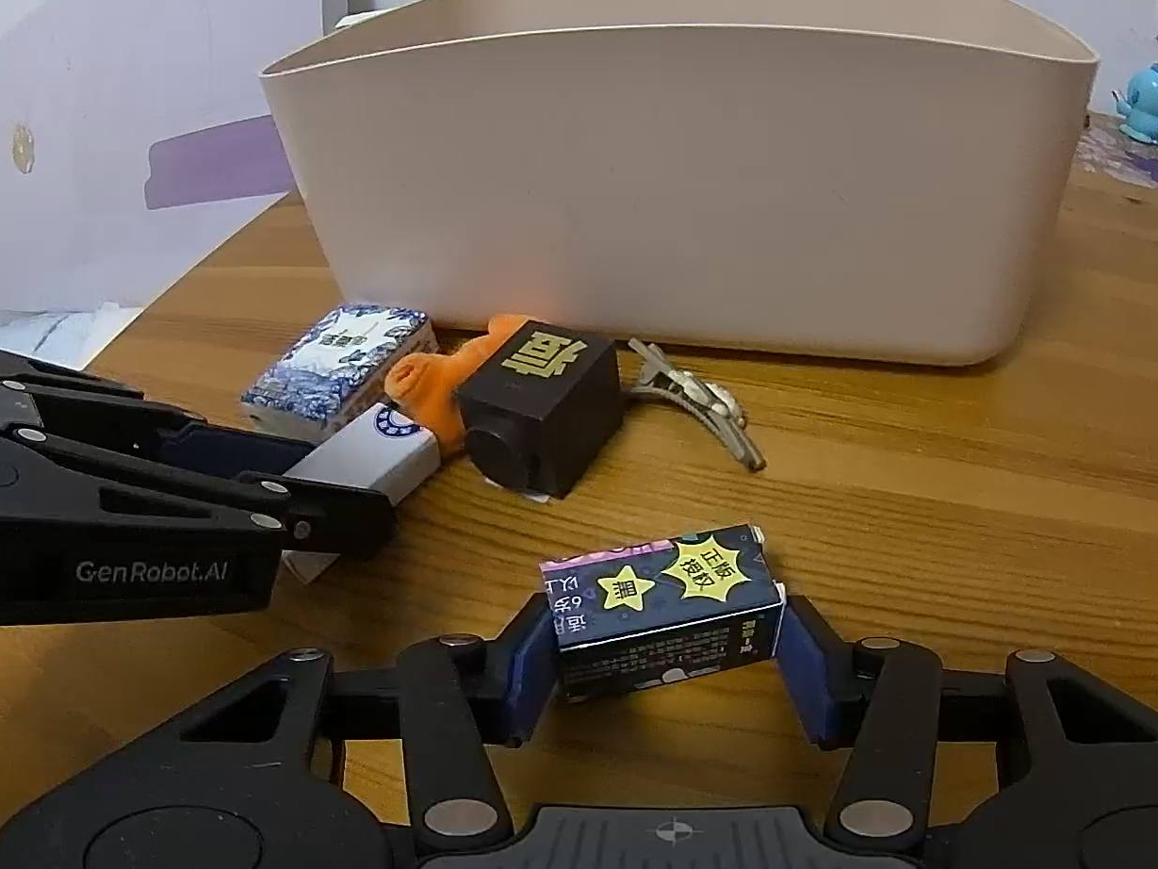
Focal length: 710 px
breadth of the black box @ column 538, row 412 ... 1.7 inches.
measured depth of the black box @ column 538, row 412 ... 7.3 inches.
